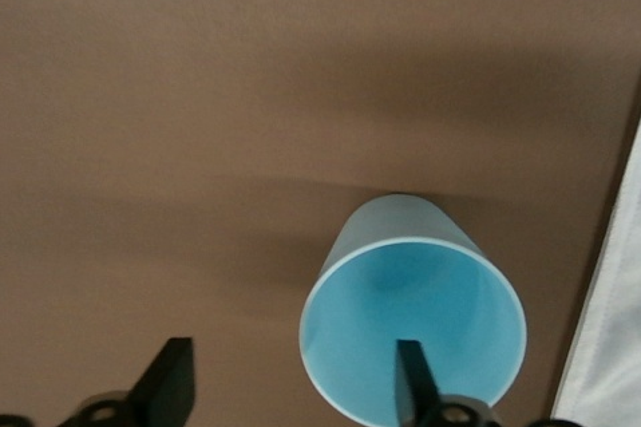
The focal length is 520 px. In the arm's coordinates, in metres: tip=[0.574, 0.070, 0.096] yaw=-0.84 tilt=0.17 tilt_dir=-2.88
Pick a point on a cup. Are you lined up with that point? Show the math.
Cup: at (403, 275)
Where the gripper would land: (297, 361)
Offset right in the image ≈ 0.042 m
Offset up in the image ≈ -0.004 m
Image right, in the arm's axes = (cos(yaw), sin(yaw)) = (cos(-0.84), sin(-0.84)) = (0.667, -0.745)
Image up, in the arm's axes = (-sin(yaw), cos(yaw)) = (0.745, 0.667)
Move = offset right * image right + offset up * image up = 0.042 * (0.667, -0.745) + (-0.004) * (0.745, 0.667) = (0.025, -0.034) m
New position = tip + move = (0.574, 0.070) + (0.025, -0.034) = (0.599, 0.036) m
Distance to move = sqrt(0.025^2 + (-0.034)^2) = 0.042 m
Lined up (within 0.02 m)? 0.042 >= 0.02, so no
